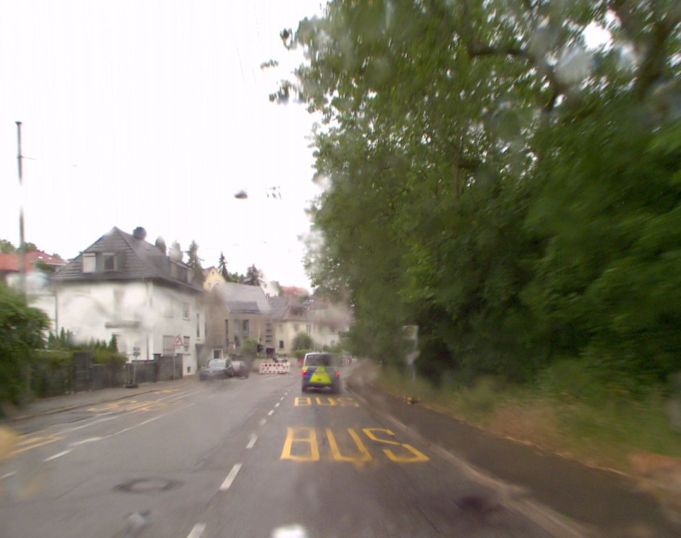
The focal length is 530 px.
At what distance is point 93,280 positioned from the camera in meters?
38.2

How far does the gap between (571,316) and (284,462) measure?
24.6ft

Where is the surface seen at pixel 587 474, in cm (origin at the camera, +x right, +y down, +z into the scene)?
(290, 241, 613)

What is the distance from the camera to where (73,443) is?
30.5 feet

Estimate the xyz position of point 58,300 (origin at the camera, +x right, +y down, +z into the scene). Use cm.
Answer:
(-2125, 231, 3815)

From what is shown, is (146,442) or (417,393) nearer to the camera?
(146,442)

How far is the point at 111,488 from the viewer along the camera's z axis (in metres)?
5.88

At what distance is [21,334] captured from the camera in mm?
16147

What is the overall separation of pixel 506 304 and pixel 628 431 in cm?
764

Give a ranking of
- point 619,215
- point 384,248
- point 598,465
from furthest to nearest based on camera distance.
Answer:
1. point 384,248
2. point 619,215
3. point 598,465

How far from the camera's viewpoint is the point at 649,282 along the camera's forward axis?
301 inches

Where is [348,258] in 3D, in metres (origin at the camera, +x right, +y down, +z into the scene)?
(0.41, -0.49, 34.20)

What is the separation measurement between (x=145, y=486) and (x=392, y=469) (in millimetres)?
3407

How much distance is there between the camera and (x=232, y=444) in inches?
360

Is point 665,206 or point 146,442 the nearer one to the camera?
point 665,206

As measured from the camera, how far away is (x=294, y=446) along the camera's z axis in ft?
29.3

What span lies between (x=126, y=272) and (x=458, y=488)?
36251 millimetres

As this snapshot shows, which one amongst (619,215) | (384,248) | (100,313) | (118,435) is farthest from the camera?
(100,313)

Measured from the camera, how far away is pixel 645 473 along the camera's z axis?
4734 mm

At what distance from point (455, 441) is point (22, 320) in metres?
14.4

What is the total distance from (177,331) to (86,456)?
35.6m

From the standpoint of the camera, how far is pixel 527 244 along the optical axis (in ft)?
43.5
